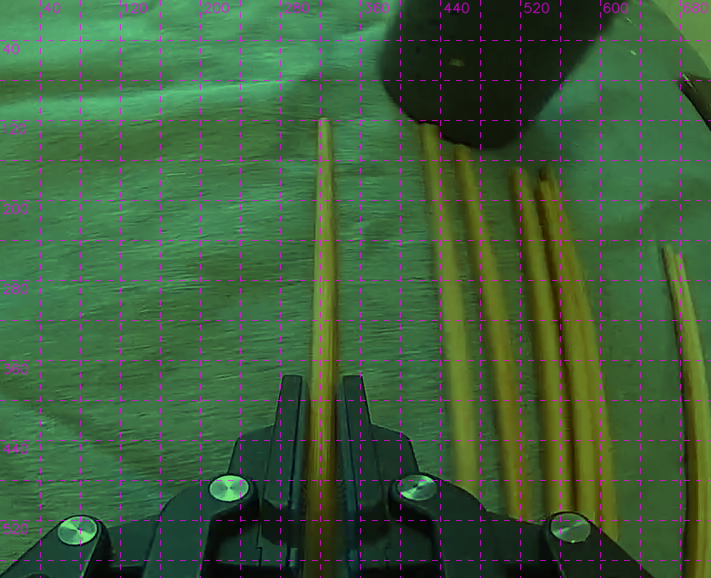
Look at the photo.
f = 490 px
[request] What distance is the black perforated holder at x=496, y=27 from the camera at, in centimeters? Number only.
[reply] 14.2
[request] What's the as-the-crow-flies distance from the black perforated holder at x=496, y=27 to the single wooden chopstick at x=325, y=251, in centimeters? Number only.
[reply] 9.4
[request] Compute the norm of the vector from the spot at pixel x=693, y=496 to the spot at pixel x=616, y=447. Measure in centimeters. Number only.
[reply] 4.9
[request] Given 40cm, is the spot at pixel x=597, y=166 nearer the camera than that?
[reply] Yes.
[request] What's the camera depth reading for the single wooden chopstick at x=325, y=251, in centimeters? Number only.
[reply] 14.9
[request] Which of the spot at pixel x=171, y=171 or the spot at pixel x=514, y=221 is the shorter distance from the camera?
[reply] spot at pixel x=171, y=171
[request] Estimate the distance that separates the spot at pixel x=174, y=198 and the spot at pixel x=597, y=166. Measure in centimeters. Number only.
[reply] 19.0
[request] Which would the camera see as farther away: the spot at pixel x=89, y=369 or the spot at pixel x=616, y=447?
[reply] spot at pixel x=616, y=447
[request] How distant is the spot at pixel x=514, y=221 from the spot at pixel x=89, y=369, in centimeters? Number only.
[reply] 15.5
